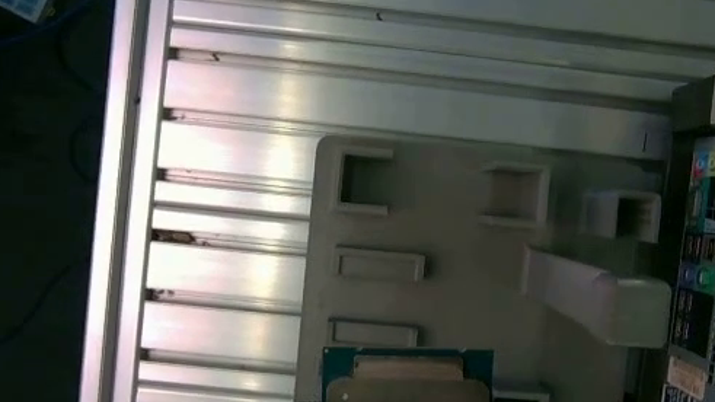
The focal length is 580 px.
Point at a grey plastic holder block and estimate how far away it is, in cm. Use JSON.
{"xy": [623, 310], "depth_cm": 23.7}
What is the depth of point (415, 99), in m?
0.377
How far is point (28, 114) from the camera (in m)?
1.142
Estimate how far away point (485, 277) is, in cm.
37.4
